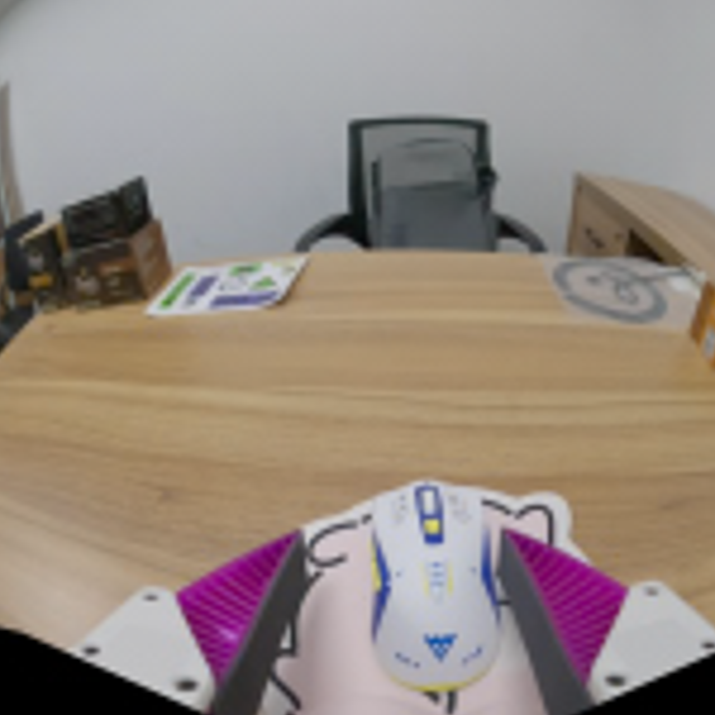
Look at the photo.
Please determine whether point <383, 464> is closer to the camera than point <674, 288>. Yes or no? Yes.
Checking: how far is point <450, 541> from my camera right now? Roughly is fine. About 0.19m.
Relative to the camera, is point <507, 193> farther off than point <83, 255>? Yes or no? Yes.
